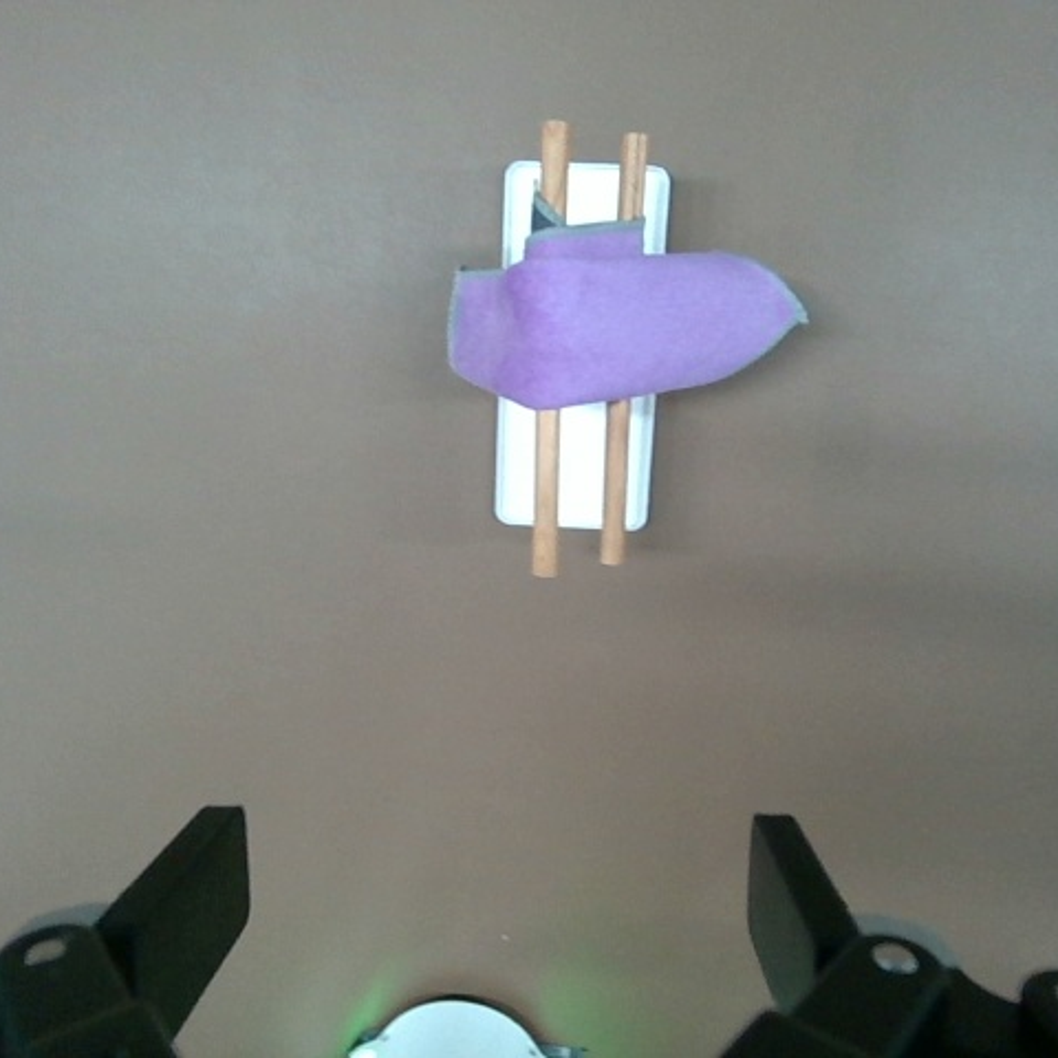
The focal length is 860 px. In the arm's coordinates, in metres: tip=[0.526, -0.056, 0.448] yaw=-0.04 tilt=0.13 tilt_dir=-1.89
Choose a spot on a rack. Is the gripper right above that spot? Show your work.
Rack: pixel (576, 472)
Where the gripper would land: (558, 525)
Error right in the image ≈ 0.010 m
Error up in the image ≈ 0.017 m
Image right, in the arm's axes = (cos(yaw), sin(yaw)) = (cos(-0.04), sin(-0.04)) = (0.999, -0.040)
Image up, in the arm's axes = (-sin(yaw), cos(yaw)) = (0.040, 0.999)
Move = error right × image right + error up × image up = 0.010 × (0.999, -0.040) + 0.017 × (0.040, 0.999) = (0.011, 0.017) m
New position = tip + move = (0.526, -0.056) + (0.011, 0.017) = (0.537, -0.039) m
Distance to move = √(0.011² + 0.017²) = 0.02025 m
Lined up (within 0.02 m)? 0.02025 ≥ 0.02, so no
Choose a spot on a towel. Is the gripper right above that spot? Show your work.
Towel: pixel (616, 329)
Where the gripper would land: (558, 525)
Error right in the image ≈ 0.033 m
Error up in the image ≈ 0.107 m
Image right, in the arm's axes = (cos(yaw), sin(yaw)) = (cos(-0.04), sin(-0.04)) = (0.999, -0.040)
Image up, in the arm's axes = (-sin(yaw), cos(yaw)) = (0.040, 0.999)
Move = error right × image right + error up × image up = 0.033 × (0.999, -0.040) + 0.107 × (0.040, 0.999) = (0.037, 0.106) m
New position = tip + move = (0.526, -0.056) + (0.037, 0.106) = (0.563, 0.050) m
Distance to move = √(0.037² + 0.106²) = 0.112 m
Lined up (within 0.02 m)? 0.112 ≥ 0.02, so no
